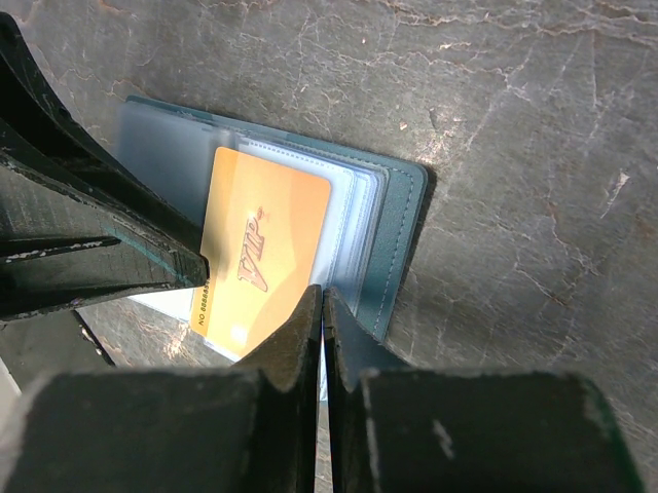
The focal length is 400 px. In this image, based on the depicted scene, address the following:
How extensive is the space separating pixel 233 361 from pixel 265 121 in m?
0.114

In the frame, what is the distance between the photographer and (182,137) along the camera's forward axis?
179 mm

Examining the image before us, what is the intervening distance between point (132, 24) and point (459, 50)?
0.169 metres

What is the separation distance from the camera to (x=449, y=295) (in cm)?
13.8

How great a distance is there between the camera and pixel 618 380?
0.379 ft

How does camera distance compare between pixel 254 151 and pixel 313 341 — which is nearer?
pixel 313 341

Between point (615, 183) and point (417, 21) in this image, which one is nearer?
point (615, 183)

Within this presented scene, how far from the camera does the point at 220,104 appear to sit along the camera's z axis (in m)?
0.179

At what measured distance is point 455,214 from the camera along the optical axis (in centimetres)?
13.3

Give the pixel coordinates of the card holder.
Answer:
(396, 236)

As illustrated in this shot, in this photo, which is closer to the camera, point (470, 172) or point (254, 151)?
point (470, 172)

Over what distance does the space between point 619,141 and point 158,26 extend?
19.8 cm

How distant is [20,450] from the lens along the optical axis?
0.030m

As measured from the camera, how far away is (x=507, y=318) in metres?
0.129

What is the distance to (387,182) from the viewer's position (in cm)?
13.7

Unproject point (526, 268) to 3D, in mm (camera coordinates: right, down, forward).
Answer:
(62, 6, 124)

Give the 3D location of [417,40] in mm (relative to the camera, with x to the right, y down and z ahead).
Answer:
(30, -68, 131)

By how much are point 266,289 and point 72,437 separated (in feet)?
0.435
